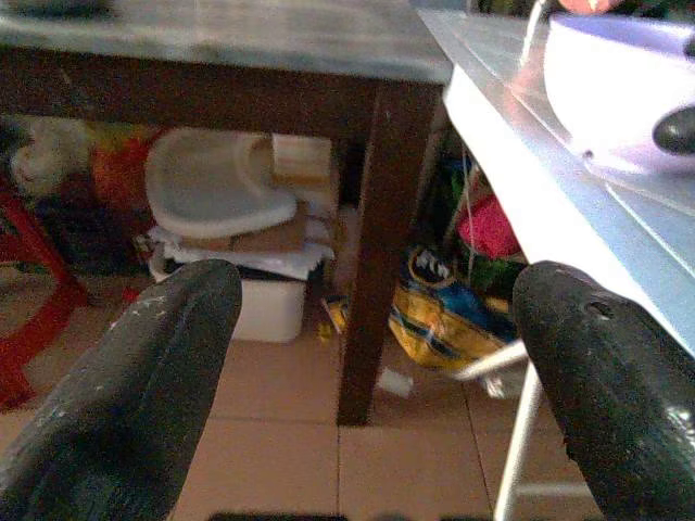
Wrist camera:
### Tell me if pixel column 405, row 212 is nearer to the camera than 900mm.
yes

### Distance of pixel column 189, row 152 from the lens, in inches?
about 39.6in

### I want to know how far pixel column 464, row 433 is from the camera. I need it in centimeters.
about 86.0cm

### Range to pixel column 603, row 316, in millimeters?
about 71mm

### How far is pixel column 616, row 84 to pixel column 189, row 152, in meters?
about 0.955m

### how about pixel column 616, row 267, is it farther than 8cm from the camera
yes

